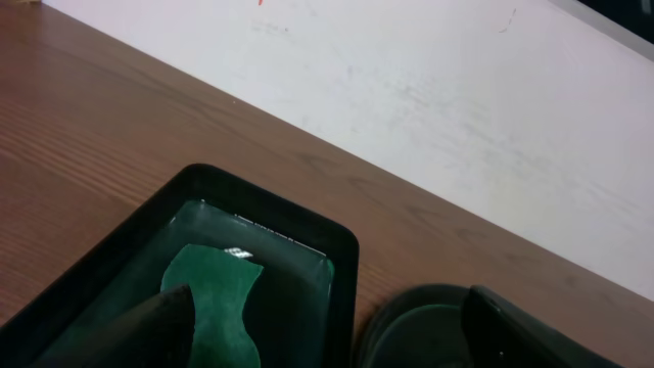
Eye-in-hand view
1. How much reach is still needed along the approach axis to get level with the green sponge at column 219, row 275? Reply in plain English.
124 mm in the pointing direction.
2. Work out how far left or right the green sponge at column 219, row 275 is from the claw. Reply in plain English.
That's 83 mm to the left.
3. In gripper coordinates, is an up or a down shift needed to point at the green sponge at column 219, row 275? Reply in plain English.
Shift down.
